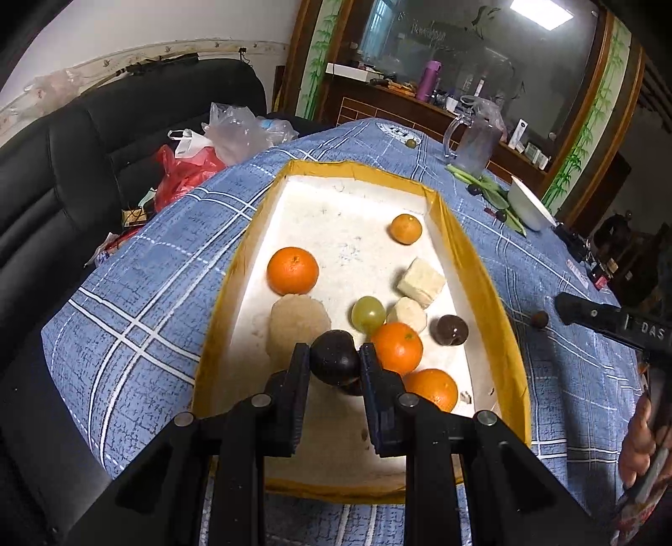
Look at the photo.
> Locate a large orange with one point.
(292, 270)
> Give the pixel coordinates of a dark round fruit.
(334, 357)
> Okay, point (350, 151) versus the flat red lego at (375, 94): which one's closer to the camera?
flat red lego not found
> is there a pale cube here
(Y/N)
Y
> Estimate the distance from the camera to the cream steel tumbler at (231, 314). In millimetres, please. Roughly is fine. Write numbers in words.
not in this picture
> Point to a smaller orange.
(405, 229)
